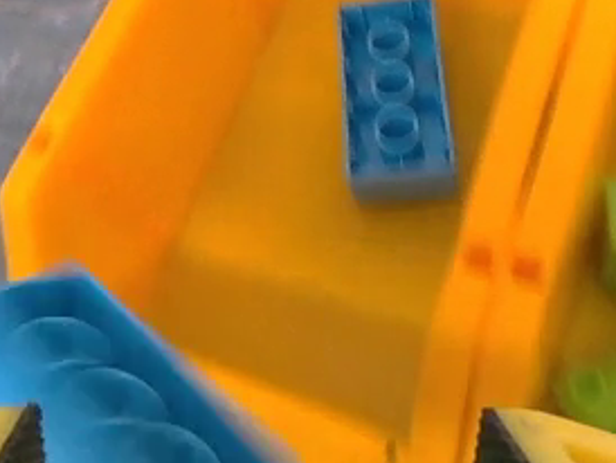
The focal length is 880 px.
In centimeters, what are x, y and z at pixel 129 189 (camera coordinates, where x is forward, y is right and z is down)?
(25.2, -5.2, -1.2)

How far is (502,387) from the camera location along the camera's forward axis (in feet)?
0.588

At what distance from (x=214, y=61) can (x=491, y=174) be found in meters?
0.119

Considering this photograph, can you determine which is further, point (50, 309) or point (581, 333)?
point (581, 333)

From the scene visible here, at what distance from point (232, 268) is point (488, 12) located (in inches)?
4.73

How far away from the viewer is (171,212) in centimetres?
28.0

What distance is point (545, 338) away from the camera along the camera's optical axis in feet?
0.620

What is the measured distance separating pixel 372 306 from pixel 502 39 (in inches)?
3.89

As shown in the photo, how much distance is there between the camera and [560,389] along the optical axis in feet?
0.763

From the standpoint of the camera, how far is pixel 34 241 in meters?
0.221

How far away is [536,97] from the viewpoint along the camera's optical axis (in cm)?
19.5

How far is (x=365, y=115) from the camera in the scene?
0.878 ft

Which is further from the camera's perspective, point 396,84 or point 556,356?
point 396,84

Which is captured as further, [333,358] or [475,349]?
[333,358]

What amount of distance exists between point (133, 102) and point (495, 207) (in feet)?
0.356

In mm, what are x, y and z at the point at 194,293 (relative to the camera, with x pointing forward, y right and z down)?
(279, -36, 19)

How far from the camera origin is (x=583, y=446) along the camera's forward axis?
0.085 meters
